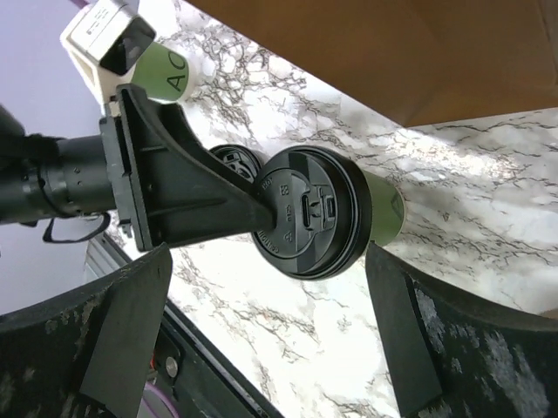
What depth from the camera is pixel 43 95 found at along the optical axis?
1.920ft

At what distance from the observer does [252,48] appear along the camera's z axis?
0.418 metres

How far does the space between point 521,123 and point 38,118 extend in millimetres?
699

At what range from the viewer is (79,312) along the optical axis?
8.3cm

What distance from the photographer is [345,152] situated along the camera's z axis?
1.094 ft

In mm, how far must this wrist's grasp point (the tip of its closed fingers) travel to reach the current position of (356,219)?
71

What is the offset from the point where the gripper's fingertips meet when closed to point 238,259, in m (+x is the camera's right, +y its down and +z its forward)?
(-0.048, 0.043, 0.285)

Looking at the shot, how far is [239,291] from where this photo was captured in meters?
0.433

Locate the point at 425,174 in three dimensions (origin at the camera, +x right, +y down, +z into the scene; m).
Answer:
(0.120, -0.030, 0.284)

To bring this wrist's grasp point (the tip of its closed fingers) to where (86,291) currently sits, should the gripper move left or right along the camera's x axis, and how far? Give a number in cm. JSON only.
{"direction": "left", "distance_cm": 5.0}

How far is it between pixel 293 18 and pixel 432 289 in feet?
0.359

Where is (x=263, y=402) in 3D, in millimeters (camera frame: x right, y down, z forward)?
(-21, 229, 406)

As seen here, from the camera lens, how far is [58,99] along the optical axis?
60.4 centimetres

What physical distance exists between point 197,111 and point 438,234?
365 millimetres

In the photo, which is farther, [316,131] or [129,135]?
[316,131]

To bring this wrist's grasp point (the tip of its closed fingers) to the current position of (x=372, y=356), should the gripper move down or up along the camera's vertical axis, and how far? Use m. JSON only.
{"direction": "down", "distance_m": 0.115}

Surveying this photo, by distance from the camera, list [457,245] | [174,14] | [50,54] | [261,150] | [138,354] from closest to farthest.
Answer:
1. [138,354]
2. [457,245]
3. [261,150]
4. [174,14]
5. [50,54]

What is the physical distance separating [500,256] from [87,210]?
30.0cm

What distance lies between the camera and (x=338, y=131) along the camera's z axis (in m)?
0.339

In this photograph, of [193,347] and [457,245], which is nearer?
[457,245]

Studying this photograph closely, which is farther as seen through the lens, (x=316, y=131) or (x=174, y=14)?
(x=174, y=14)

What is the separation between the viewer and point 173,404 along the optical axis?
52.4 cm

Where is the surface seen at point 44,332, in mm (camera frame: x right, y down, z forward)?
(-49, 25, 70)

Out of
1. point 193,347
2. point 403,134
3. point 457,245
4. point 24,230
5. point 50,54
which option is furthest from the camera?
point 24,230

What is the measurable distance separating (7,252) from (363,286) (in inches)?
26.77

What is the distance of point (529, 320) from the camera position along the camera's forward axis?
70 mm

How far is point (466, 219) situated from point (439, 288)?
19.7cm
